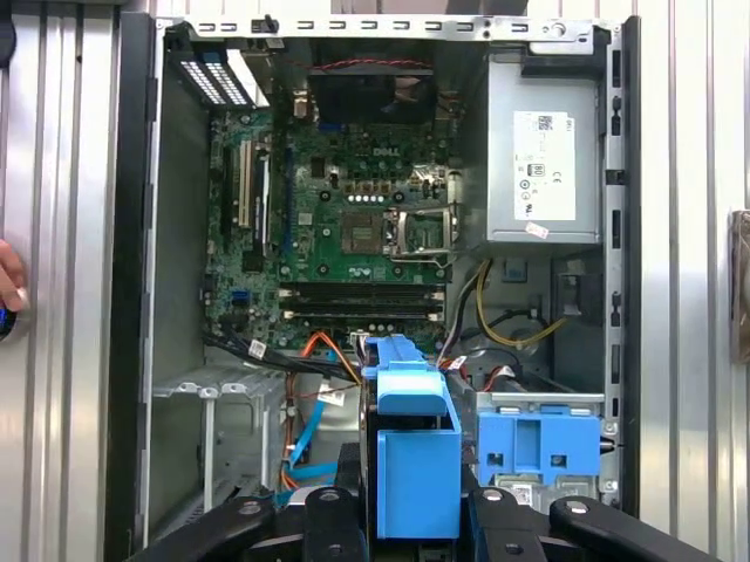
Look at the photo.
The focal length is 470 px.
Input: How wide does the processor chip near (360,227) measure, in inches?
Output: 1.5
Input: Tell me the distance from the viewpoint to the processor chip near (360,227). Report lengths in inches.
Output: 18.5
